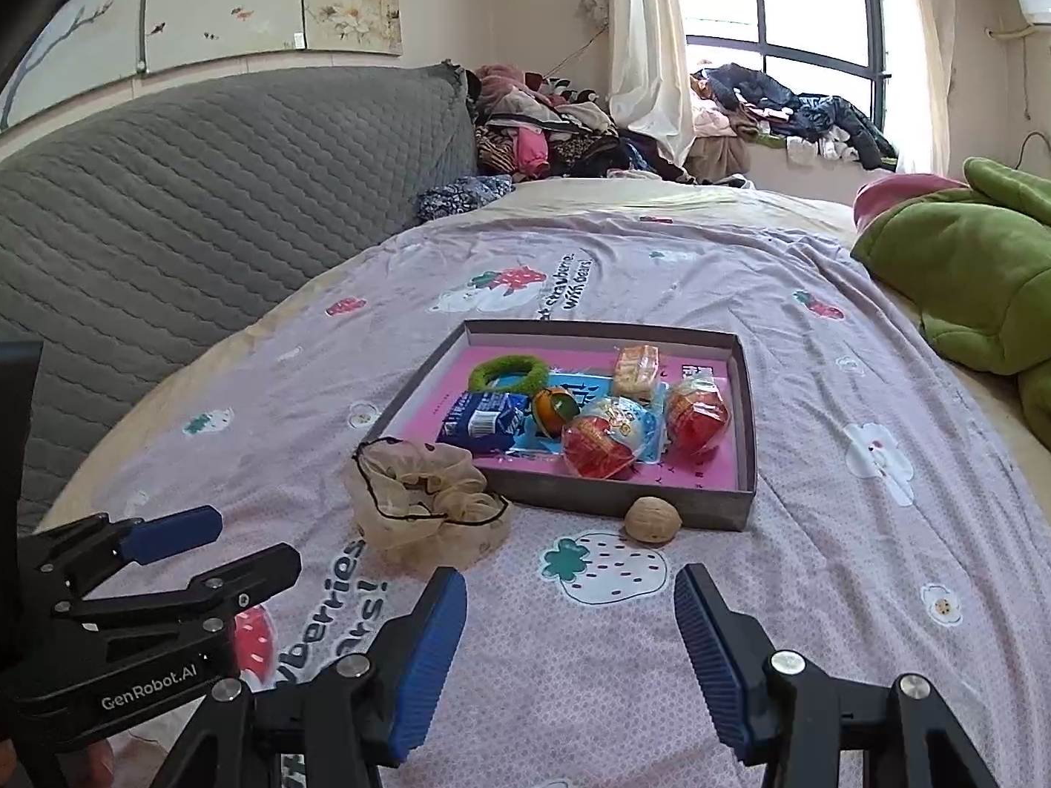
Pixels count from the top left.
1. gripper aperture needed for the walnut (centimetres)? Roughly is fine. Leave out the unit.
4
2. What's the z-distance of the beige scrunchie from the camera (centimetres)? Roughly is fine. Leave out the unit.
28
